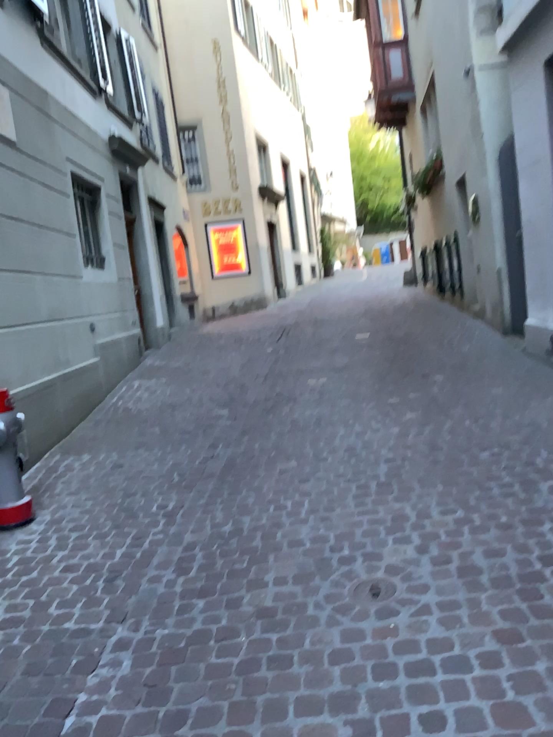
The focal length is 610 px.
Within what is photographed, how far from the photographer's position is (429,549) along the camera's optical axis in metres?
2.43

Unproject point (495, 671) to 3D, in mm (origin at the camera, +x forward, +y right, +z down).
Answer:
(1743, 626, 882)

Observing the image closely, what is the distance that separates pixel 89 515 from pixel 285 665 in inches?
69.0

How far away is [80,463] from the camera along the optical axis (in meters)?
4.17

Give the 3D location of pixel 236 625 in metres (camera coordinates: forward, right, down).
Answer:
(2.19, -0.14, 0.95)

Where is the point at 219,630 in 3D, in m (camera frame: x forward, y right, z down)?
(2.18, -0.20, 0.96)

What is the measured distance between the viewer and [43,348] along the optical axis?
4949mm

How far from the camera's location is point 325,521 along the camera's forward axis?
284cm

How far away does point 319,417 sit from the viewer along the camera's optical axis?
4449 millimetres

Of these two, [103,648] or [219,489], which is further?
[219,489]

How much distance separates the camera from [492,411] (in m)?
3.91

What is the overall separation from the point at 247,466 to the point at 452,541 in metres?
1.56

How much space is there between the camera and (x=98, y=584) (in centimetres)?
263

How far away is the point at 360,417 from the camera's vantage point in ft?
14.0

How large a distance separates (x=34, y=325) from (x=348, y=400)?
8.32 ft

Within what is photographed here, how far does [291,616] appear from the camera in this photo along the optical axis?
2176 mm

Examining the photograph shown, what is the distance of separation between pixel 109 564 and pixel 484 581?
162 cm

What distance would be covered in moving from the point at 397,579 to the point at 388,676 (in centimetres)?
50

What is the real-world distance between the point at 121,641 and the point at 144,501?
1.27 metres
